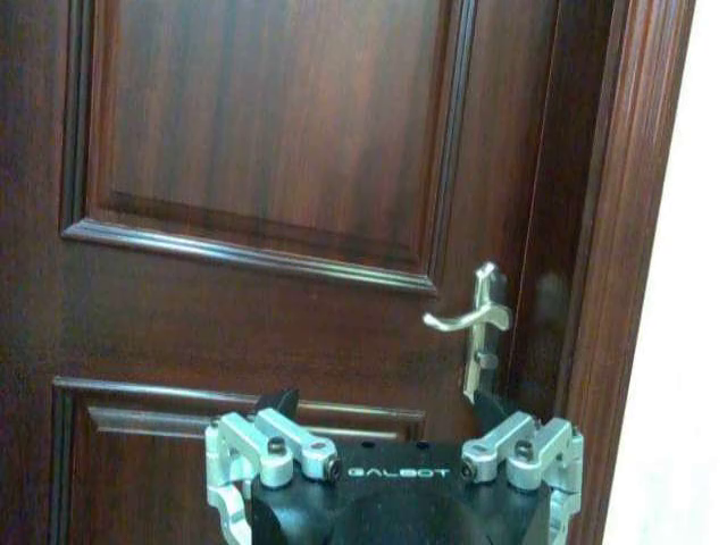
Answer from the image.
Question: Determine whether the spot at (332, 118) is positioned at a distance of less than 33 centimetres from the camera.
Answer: No

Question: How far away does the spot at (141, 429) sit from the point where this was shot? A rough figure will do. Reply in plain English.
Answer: The z-distance from the camera to the spot at (141, 429) is 44 centimetres.

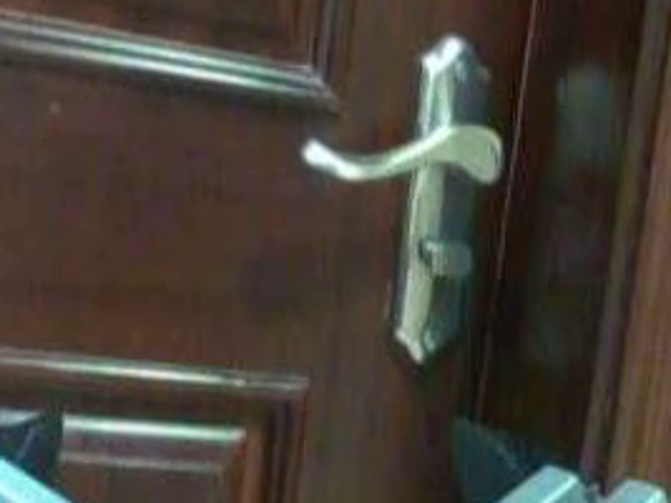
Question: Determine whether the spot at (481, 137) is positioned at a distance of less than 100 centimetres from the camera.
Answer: Yes

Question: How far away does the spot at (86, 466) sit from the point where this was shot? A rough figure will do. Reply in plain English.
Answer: The z-distance from the camera to the spot at (86, 466) is 46 centimetres.

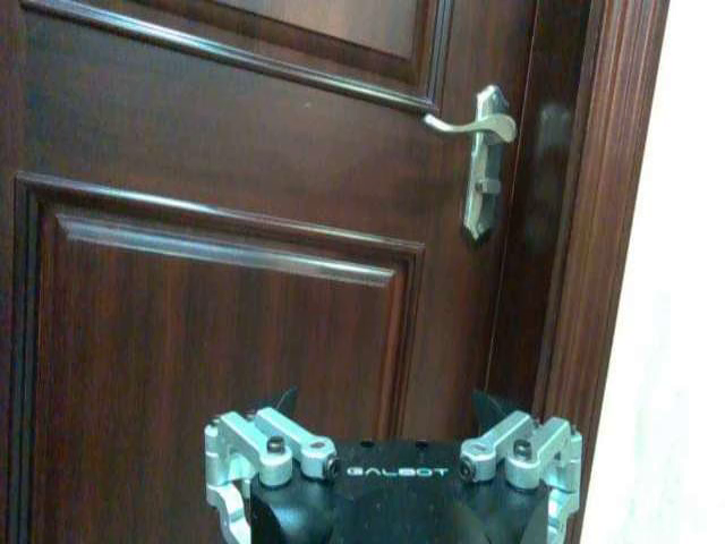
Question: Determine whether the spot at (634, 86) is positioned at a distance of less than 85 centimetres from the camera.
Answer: Yes

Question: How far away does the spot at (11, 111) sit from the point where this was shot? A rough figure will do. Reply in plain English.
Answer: The z-distance from the camera to the spot at (11, 111) is 36 centimetres.

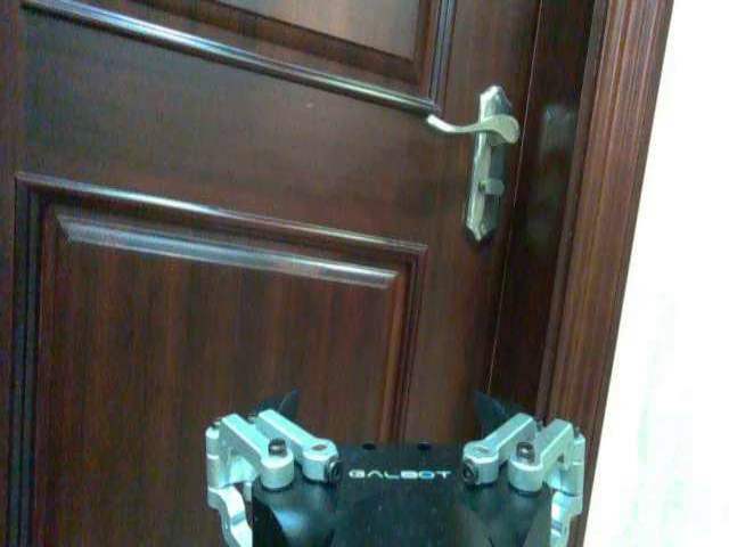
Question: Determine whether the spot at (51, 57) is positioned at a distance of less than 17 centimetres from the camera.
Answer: No

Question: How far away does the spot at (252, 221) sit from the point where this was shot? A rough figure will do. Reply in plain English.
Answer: The z-distance from the camera to the spot at (252, 221) is 42 centimetres.

